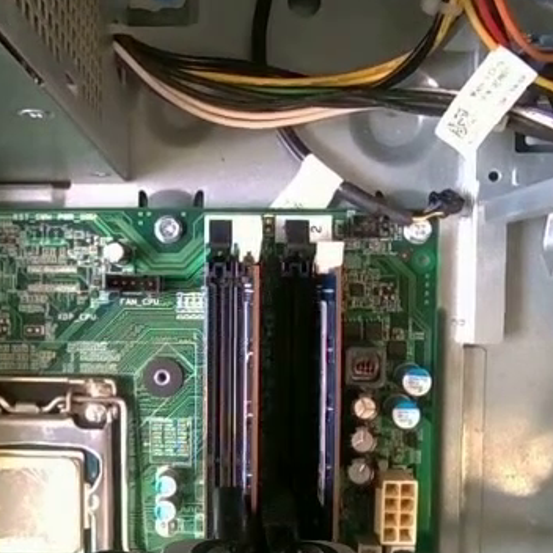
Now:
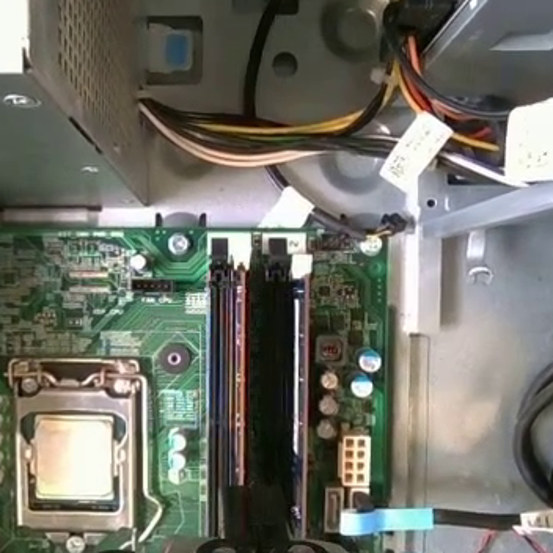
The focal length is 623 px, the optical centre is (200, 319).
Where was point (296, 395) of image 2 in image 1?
[322, 427]
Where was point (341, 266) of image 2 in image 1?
[378, 258]
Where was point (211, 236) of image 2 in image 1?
[209, 219]
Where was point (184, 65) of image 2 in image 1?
[175, 1]
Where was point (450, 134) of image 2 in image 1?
[532, 77]
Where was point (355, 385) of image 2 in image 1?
[398, 413]
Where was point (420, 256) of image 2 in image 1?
[478, 246]
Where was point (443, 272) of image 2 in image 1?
[508, 266]
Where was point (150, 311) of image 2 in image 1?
[130, 316]
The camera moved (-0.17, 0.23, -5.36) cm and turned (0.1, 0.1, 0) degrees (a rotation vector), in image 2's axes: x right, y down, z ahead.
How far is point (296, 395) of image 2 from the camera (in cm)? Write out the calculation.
Same point in image 1: (322, 427)
Lens distortion: small
Without the rotation = (322, 427) rotated by (-0.1, -0.1, 0) degrees = (321, 428)
Disparity in y = 428 - 395 = 33 px
Pixels from centre = 428 - 319 = 109 px
Depth = (focal length * move down - pixels from centre * move ahead) / disparity = (623 * 0.23 - 109 * (-5.36)) / 33 = (143.29 - (-584.24)) / 33 = 727.53 / 33 = 22.0 cm
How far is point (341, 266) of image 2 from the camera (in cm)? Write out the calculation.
Same point in image 1: (378, 258)
Lens distortion: small
Without the rotation = (378, 258) rotated by (-0.1, -0.1, 0) degrees = (377, 259)
Disparity in x = 377 - 341 = 36 px
Pixels from centre = 377 - 200 = 177 px
Depth = (focal length * move right - pixels from centre * move ahead) / disparity = (623 * (-0.17) - 177 * (-5.36)) / 36 = (-105.91 - (-948.72)) / 36 = 842.81 / 36 = 23.4 cm
